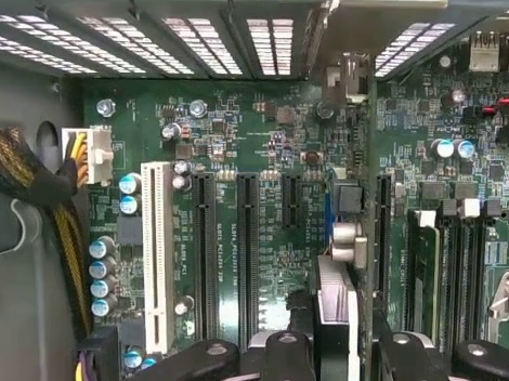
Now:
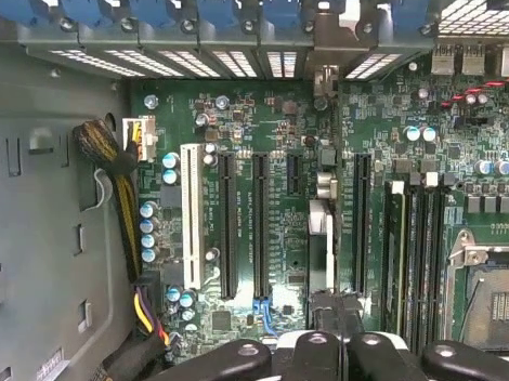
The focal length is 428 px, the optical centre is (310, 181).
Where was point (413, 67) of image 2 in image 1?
[445, 62]
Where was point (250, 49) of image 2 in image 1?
[218, 10]
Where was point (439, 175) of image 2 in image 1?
[480, 203]
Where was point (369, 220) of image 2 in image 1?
[389, 259]
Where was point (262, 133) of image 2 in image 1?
[250, 148]
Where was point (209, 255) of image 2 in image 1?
[180, 308]
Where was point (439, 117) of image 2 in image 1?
[476, 127]
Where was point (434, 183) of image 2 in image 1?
[475, 213]
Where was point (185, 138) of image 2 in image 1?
[150, 154]
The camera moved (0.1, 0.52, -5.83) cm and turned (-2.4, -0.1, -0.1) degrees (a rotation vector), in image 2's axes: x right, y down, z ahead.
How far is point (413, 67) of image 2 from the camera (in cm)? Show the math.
In image 1: (445, 62)
Lens distortion: small
With the camera's turn undone = (445, 62) rotated by (2.4, 0.1, 0.1) degrees = (448, 43)
Shift in x = 448 - 413 = 35 px
Pixels from centre = 448 - 310 = 138 px
Depth = (focal length × move right - pixels from centre × move ahead) / shift = (428 × 0.1 - 138 × (-5.83)) / 35 = (42.8 - (-804.54)) / 35 = 847.34 / 35 = 24.2 cm
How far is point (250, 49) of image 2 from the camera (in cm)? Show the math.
In image 1: (218, 10)
Lens distortion: small
With the camera's turn undone = (218, 10) rotated by (2.4, 0.1, 0.1) degrees = (217, -11)
Shift in y = -11 - 49 = -60 px
Pixels from centre = -11 - 181 = -192 px
Depth = (focal length × move down - pixels from centre × move ahead) / shift = (428 × 0.52 - (-192) × (-5.83)) / (-60) = (222.56 - 1119.36) / (-60) = -896.8 / (-60) = 14.9 cm
